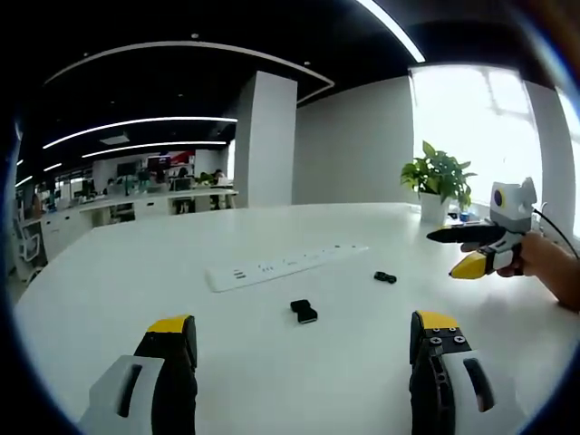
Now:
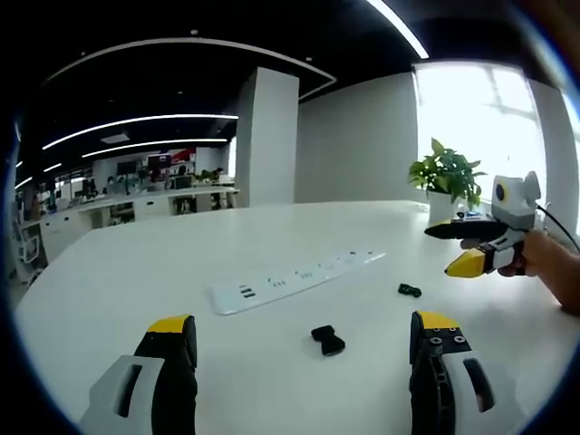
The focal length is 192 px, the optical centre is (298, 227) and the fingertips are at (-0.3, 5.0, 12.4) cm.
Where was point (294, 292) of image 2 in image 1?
[279, 275]
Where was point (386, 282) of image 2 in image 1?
[364, 270]
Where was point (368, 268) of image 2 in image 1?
[350, 259]
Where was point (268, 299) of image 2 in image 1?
[256, 281]
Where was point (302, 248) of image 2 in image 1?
[291, 242]
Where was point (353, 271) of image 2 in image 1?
[336, 260]
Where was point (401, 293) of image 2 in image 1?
[378, 279]
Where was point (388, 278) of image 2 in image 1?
[367, 267]
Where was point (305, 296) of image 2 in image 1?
[289, 279]
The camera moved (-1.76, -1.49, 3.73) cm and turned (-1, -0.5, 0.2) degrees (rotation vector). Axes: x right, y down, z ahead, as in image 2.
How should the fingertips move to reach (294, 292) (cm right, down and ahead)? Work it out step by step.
Same point in image 1: (279, 275)
Lens distortion: small
Without the rotation = (279, 275) rotated by (1, 0.5, -0.2) degrees = (281, 271)
Disparity in y = 271 - 292 = -21 px
Pixels from centre = 271 - 227 = 44 px
Depth = (focal length * move down - pixels from centre * move ahead) / disparity = (192 * (-1.49) - 44 * 3.73) / (-21) = (-286.08 - 164.12) / (-21) = -450.2 / (-21) = 21.4 cm
Right of the camera ≈ -0.5 cm
Down from the camera ≈ 7.5 cm
Offset = (right, down, depth) - fingertips = (-0.5, 7.5, 21.4) - (-0.3, 5.0, 12.4) = (-0.2, 2.5, 9.0) cm
Would closing now pinch that exact spot? no
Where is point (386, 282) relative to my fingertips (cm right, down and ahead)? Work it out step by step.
Same point in image 1: (364, 270)
Lens distortion: too large to triangulate
Depth ≈ 23.9 cm
Right of the camera ≈ 12.2 cm
Down from the camera ≈ 7.6 cm
Offset = (right, down, depth) - fingertips = (12.2, 7.6, 23.9) - (-0.3, 5.0, 12.4) = (12.5, 2.6, 11.5) cm
Would closing now pinch that exact spot? no
